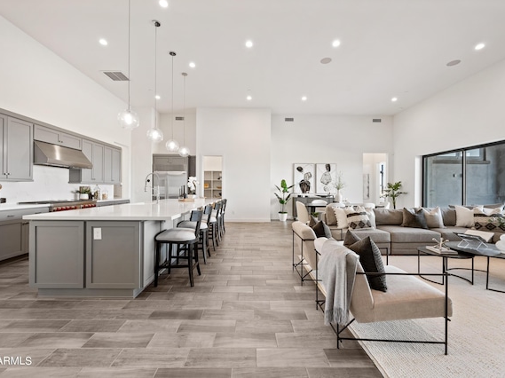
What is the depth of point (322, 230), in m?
3.05
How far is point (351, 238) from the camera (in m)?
2.21
